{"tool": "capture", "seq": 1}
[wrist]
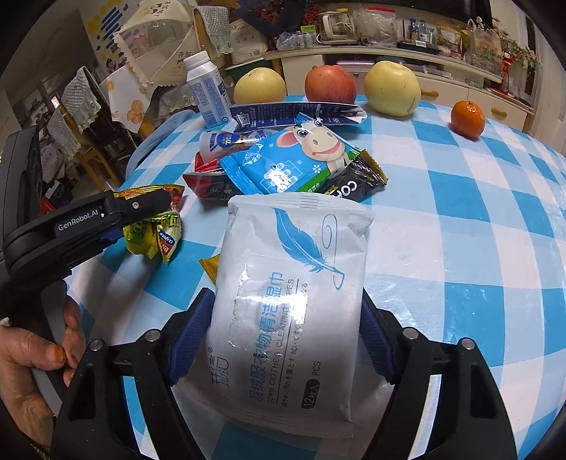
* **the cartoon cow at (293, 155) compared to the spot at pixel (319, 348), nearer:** spot at pixel (319, 348)
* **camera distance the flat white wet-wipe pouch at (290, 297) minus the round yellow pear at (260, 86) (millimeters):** -157
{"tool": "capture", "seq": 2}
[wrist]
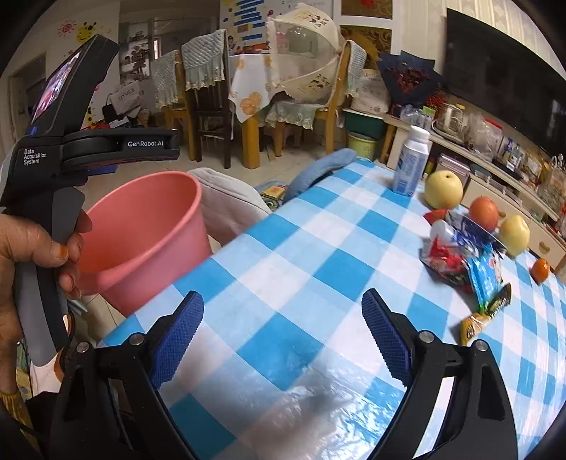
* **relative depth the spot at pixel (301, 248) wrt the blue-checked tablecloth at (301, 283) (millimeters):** 39
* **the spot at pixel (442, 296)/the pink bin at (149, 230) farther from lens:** pink bin at (149, 230)
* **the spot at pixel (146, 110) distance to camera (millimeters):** 2343
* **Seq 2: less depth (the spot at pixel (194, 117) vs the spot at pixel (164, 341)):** spot at pixel (164, 341)
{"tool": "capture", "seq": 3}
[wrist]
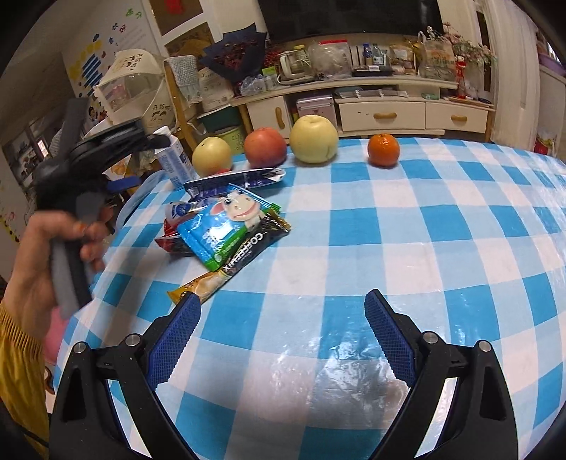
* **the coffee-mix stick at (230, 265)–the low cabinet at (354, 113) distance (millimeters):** 1237
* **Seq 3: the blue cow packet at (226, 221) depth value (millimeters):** 242
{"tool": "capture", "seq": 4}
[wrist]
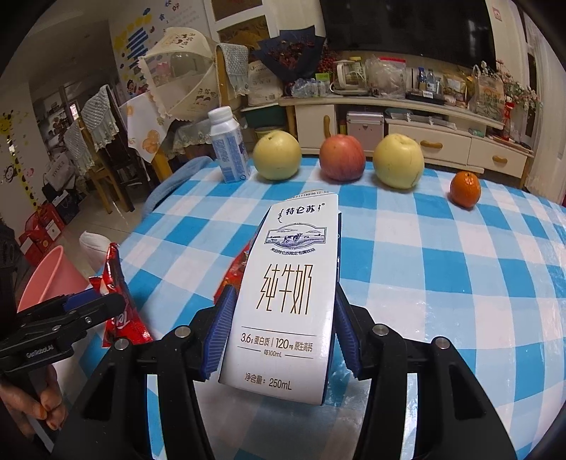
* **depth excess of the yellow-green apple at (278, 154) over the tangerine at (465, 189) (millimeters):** 99
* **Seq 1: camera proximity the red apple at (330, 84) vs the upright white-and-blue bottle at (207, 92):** red apple
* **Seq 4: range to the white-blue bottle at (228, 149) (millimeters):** 337
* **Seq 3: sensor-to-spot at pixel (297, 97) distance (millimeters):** 1137
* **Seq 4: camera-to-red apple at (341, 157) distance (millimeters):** 290
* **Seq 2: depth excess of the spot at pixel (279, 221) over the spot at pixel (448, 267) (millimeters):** 96
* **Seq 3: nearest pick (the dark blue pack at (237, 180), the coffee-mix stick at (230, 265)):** coffee-mix stick
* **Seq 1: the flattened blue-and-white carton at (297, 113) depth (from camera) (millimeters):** 197
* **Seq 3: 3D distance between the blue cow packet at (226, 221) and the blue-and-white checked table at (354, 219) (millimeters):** 145
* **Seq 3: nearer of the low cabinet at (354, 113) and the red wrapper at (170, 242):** red wrapper
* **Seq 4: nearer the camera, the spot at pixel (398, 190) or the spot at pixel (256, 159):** spot at pixel (398, 190)
